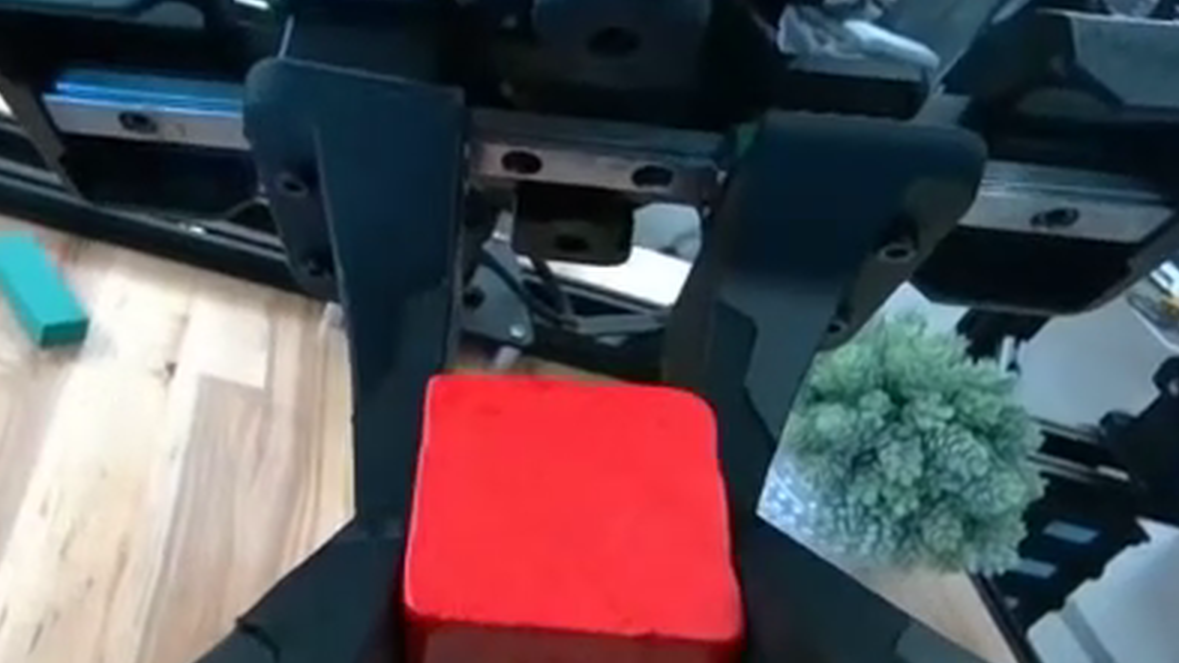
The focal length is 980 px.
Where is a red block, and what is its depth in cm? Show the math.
Position in the image: (577, 628)
Edge pixels: (406, 615), (738, 632)
Apparent size = √((738 − 406)² + (632 − 615)²) = 332 px
Actual size ≈ 2.9 cm
Depth = focal length × actual size ÷ apparent size = 980 × 2.9 ÷ 332 = 8.6 cm
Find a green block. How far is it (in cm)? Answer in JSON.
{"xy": [49, 313], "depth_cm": 46.0}
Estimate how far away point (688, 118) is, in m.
0.158
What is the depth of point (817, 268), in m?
0.151
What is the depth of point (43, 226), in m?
0.527
